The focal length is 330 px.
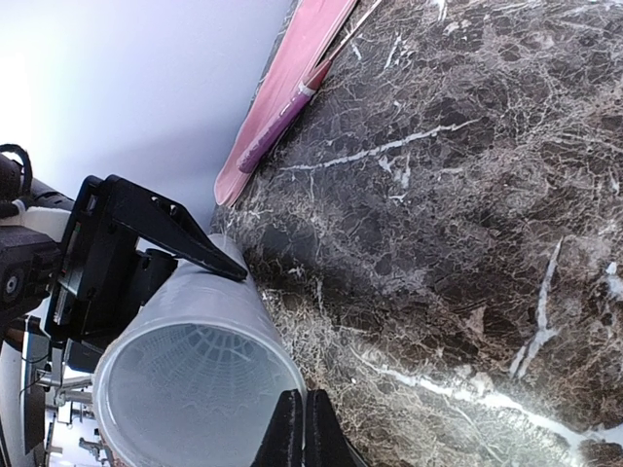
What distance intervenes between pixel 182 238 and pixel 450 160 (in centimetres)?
17.1

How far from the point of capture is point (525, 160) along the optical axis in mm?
154

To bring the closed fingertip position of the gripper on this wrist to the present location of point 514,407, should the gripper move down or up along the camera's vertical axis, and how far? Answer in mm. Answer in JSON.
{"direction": "down", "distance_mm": 34}

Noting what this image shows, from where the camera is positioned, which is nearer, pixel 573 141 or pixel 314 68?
pixel 573 141

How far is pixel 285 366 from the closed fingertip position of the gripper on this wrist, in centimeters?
1.4

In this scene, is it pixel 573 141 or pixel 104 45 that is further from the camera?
pixel 104 45

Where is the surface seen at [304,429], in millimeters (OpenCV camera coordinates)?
(0, 50, 75)

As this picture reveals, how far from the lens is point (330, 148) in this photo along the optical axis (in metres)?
0.334

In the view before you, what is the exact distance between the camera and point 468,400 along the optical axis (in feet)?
0.494

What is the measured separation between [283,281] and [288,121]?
8.30 inches

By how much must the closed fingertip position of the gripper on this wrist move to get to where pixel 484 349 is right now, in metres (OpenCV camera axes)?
(0.096, 0.010, 0.059)

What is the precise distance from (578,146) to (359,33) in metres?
0.292

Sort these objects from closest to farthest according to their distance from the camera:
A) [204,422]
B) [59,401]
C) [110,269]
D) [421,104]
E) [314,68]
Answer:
[204,422] → [110,269] → [421,104] → [314,68] → [59,401]

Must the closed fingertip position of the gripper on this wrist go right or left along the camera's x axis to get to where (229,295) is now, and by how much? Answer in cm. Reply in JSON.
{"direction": "left", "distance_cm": 2.9}

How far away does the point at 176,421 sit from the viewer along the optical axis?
0.102 meters

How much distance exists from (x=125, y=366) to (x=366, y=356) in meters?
0.171

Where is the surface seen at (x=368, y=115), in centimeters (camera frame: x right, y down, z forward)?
(6.1, -10.9, 29.0)

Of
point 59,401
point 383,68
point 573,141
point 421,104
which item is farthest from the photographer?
point 59,401

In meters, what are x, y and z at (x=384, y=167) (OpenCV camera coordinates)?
(0.065, -0.053, 0.258)

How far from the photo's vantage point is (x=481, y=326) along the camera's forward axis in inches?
6.22

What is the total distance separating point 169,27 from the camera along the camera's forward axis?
0.572 m

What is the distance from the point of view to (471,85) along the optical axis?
194mm

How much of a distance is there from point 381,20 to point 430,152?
0.196 meters

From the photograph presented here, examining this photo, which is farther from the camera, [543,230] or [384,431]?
[384,431]

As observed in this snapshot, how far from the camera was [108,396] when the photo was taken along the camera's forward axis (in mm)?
88

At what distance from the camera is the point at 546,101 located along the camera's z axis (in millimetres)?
145

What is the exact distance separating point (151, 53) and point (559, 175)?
0.711 metres
